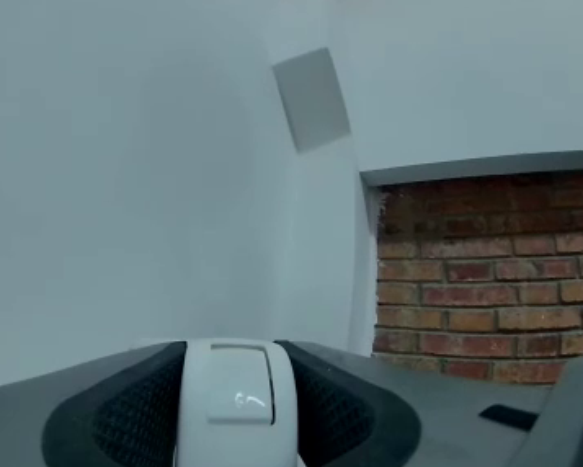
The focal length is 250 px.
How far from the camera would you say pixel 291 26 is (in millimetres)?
552

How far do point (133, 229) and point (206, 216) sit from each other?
11.5 centimetres

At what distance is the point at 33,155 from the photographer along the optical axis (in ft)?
0.410

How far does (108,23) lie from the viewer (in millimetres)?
172

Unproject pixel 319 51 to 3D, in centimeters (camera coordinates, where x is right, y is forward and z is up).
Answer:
(8.0, 48.2, 39.8)

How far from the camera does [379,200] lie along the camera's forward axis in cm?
70.0

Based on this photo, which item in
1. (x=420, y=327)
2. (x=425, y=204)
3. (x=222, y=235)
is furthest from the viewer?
(x=425, y=204)

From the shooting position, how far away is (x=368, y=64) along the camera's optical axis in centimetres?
67.0

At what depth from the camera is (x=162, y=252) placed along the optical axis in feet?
0.829

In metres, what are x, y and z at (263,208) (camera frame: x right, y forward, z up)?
(-0.051, 0.464, 0.048)

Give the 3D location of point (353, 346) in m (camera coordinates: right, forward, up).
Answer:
(0.128, 0.475, -0.221)

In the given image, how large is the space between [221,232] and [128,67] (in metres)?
0.250

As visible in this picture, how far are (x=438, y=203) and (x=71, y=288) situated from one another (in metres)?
0.760

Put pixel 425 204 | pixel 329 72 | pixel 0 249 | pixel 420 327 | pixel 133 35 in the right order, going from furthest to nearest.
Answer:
1. pixel 425 204
2. pixel 420 327
3. pixel 329 72
4. pixel 133 35
5. pixel 0 249

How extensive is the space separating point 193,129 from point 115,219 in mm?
170

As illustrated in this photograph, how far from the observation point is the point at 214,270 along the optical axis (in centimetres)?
33.5

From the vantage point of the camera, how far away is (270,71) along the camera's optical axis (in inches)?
20.55

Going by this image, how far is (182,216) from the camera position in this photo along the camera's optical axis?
0.921ft

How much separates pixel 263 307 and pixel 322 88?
0.491 meters

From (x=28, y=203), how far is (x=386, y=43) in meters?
0.943

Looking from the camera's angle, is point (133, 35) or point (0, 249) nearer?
point (0, 249)

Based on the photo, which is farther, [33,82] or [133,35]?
[133,35]

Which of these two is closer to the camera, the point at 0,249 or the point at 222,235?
the point at 0,249
